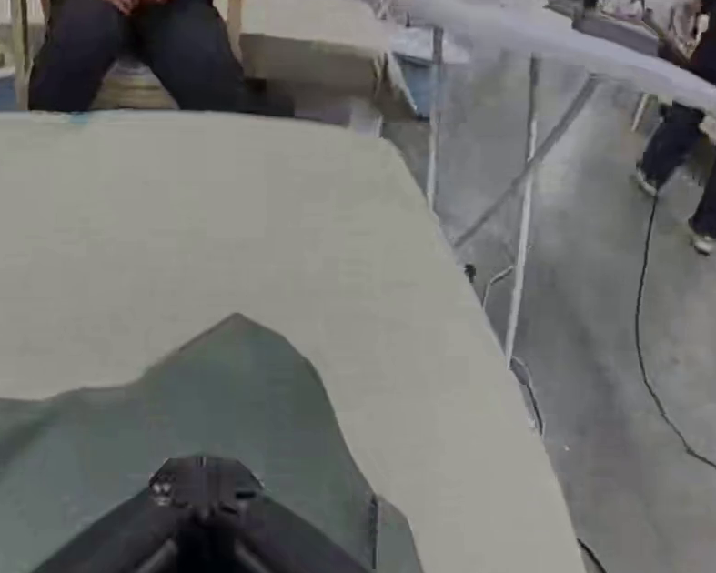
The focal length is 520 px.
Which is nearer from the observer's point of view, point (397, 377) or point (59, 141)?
point (397, 377)

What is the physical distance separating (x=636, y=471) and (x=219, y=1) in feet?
4.807

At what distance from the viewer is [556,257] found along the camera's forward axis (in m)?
1.683

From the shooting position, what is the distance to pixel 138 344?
35.6cm

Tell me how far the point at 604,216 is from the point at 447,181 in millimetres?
685

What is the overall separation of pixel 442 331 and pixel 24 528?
1.131ft

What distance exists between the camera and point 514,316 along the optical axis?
39.33 inches

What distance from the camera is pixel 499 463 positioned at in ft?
1.140

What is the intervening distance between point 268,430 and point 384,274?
222mm

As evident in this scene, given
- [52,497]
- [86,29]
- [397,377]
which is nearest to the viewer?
[52,497]

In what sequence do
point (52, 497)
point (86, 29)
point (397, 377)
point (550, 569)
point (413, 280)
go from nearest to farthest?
point (52, 497) < point (550, 569) < point (397, 377) < point (413, 280) < point (86, 29)

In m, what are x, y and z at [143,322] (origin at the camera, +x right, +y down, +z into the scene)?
(-0.163, 0.030, 0.374)

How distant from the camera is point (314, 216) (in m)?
0.547

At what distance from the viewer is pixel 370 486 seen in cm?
31.3

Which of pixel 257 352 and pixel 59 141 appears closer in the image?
pixel 257 352

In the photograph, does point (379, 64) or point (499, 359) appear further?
point (379, 64)

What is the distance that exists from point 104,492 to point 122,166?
0.459 meters

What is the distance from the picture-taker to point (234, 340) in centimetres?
36.1

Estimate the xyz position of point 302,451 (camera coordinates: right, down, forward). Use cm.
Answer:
(-3.0, 10.1, 30.8)

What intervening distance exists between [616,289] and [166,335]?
158.4 centimetres

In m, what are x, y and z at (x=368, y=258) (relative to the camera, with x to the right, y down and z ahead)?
(0.011, -0.026, 0.505)

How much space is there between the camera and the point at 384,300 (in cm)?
46.0

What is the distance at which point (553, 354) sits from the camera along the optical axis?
1290 mm
